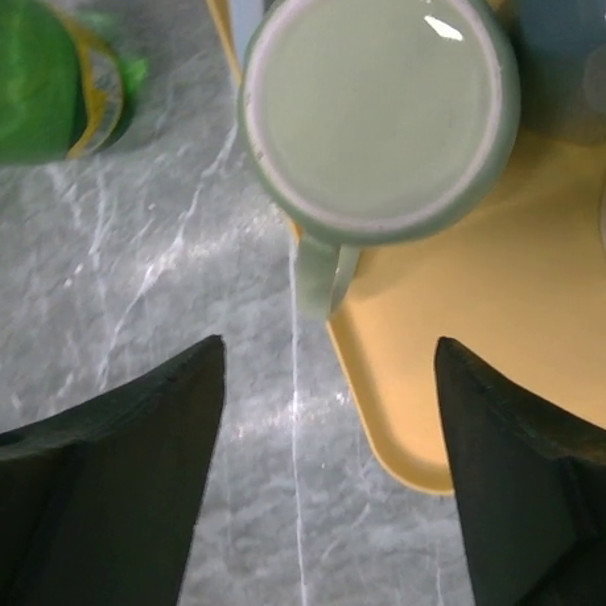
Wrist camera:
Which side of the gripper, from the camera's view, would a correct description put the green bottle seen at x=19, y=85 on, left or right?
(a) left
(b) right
a
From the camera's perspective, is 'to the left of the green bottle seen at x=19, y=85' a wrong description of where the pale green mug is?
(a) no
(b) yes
b
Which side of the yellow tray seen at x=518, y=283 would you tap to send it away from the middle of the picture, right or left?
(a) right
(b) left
b
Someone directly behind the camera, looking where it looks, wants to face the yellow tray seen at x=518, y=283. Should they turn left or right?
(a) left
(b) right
b
